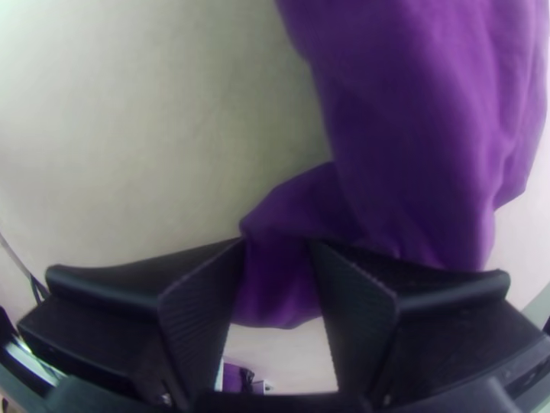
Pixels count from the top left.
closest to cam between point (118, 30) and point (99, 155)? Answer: point (118, 30)
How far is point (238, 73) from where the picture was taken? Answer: about 92 mm
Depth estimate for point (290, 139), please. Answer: about 106 mm
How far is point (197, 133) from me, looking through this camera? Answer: about 102 mm
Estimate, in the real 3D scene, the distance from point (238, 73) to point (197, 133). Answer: about 30 mm
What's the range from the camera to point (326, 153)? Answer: about 108 mm
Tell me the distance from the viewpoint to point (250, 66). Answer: about 91 mm
